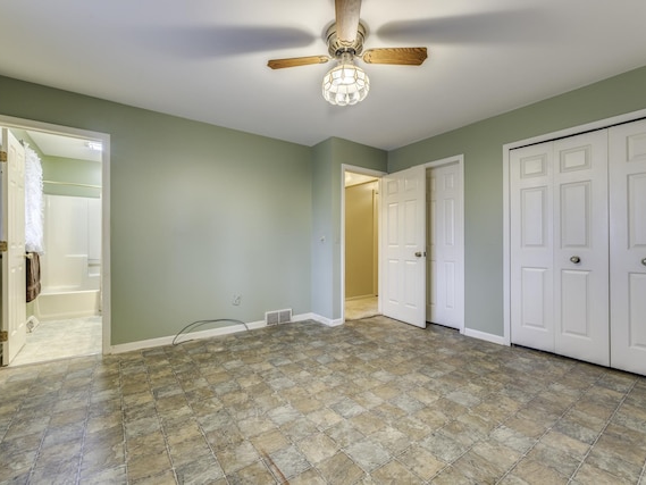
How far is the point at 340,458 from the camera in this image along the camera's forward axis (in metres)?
1.50

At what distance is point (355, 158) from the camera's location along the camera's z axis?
13.5 feet

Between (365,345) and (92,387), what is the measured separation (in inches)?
94.2

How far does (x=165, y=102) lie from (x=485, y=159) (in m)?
3.50

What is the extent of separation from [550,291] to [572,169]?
1.18 m

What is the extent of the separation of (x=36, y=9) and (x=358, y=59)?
207cm

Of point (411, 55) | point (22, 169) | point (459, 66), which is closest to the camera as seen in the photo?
point (411, 55)

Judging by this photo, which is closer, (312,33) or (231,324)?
(312,33)

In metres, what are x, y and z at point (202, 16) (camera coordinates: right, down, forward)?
(-0.76, -1.42, 1.83)

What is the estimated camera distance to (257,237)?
380 centimetres

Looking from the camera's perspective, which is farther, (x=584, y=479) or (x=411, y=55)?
(x=411, y=55)

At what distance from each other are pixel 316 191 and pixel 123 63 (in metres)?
2.51

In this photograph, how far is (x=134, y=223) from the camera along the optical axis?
299 centimetres

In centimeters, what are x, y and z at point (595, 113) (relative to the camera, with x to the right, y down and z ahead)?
(240, -114, 264)

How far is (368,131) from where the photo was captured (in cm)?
371

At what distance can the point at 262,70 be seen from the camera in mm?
2397

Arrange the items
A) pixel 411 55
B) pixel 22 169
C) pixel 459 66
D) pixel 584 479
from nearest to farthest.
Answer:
pixel 584 479 → pixel 411 55 → pixel 459 66 → pixel 22 169

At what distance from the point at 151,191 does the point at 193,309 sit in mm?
1370

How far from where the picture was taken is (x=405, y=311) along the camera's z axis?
4077 mm

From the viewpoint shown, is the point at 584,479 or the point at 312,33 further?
the point at 312,33

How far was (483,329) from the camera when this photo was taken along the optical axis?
3.41 meters

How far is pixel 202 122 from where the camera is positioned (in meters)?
3.40

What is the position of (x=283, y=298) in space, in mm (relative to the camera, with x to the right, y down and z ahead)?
(-544, 755, 3987)
